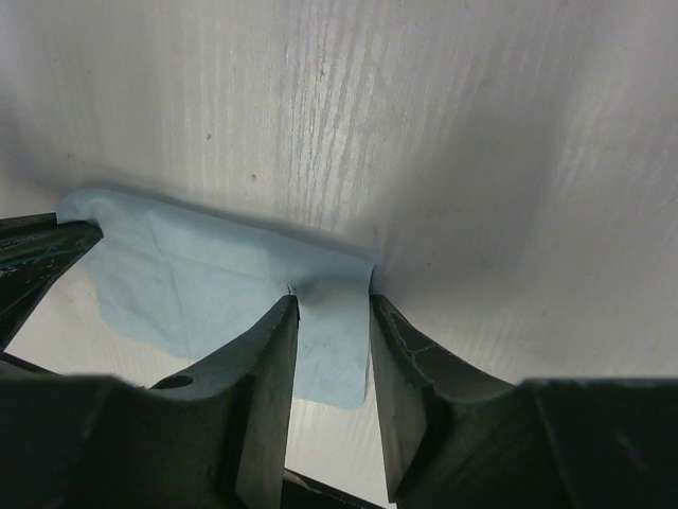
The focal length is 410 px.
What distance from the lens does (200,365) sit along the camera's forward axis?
8.6cm

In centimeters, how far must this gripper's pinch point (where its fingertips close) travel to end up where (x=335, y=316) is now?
1.3

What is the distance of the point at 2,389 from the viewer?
0.034 m

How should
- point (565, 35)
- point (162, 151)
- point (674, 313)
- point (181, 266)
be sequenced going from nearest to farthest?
point (565, 35)
point (674, 313)
point (162, 151)
point (181, 266)

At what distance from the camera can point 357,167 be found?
0.130 m

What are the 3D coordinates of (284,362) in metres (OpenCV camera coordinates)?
(-0.013, 0.025, 0.097)

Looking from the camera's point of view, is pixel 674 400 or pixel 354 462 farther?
pixel 354 462

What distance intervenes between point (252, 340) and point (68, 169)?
0.130 m

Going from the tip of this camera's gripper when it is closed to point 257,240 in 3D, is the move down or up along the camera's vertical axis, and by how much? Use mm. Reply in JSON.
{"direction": "up", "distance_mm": 23}

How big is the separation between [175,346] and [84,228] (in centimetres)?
6.9

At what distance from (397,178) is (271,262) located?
0.188 feet

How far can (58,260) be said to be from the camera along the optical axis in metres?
0.168

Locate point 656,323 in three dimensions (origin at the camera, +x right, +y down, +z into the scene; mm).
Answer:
(95, 20, 122)

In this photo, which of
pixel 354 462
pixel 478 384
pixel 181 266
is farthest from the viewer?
pixel 354 462

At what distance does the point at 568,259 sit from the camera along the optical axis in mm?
122

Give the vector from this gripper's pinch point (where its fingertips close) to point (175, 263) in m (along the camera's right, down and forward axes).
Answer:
(-0.068, -0.014, 0.027)

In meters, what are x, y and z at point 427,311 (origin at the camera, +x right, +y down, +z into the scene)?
(0.031, 0.020, 0.146)

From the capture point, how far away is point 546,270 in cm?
12.5

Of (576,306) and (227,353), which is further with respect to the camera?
(576,306)

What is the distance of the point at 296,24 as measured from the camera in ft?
0.380

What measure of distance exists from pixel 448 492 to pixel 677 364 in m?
0.113

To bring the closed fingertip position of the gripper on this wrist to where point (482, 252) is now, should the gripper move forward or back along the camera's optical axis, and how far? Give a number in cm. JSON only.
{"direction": "back", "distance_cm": 2.0}

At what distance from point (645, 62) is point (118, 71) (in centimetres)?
15.6

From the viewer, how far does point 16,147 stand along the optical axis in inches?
6.88

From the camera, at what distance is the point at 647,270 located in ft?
0.380

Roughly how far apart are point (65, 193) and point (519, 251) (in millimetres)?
184

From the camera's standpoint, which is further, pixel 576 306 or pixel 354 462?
pixel 354 462
